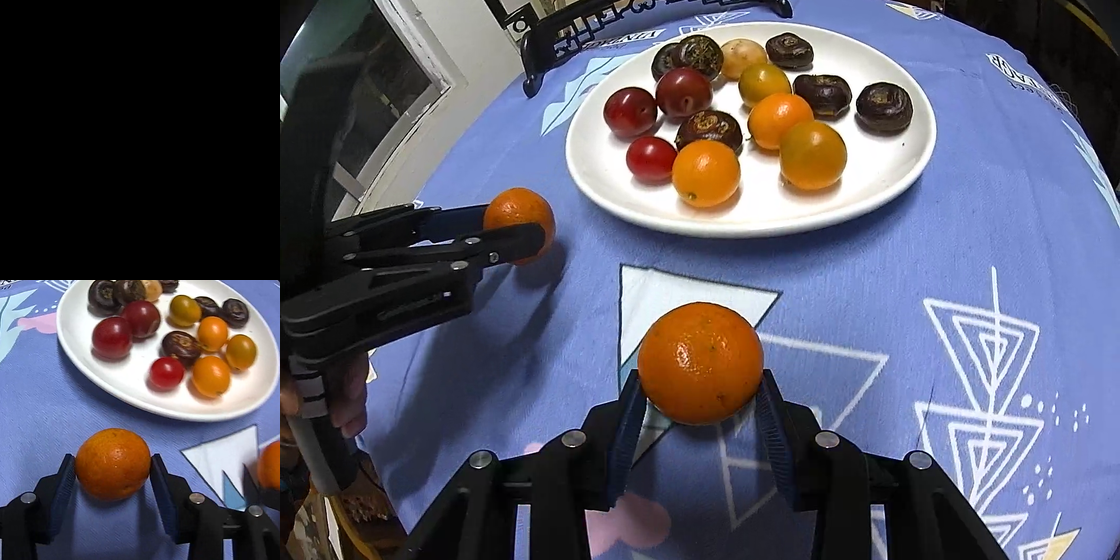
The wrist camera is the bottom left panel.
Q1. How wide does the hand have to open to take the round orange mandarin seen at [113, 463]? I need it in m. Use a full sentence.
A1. From the image, the width of the round orange mandarin seen at [113, 463] is estimated at 0.04 metres.

